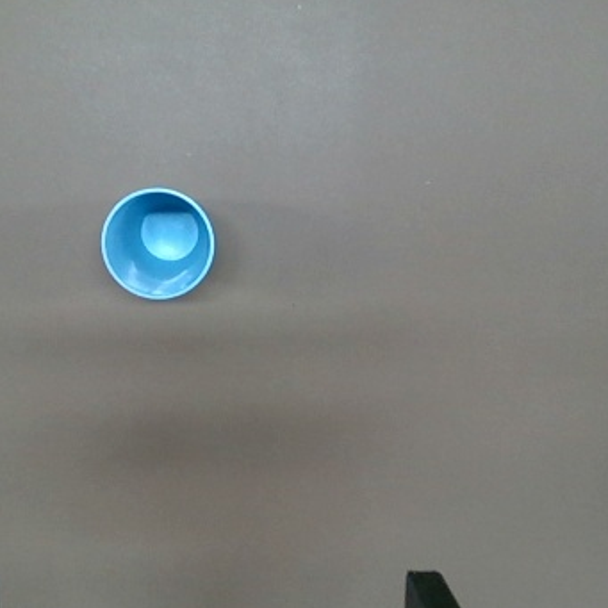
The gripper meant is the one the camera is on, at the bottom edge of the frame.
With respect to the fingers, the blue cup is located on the left.
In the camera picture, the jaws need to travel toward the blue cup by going up.
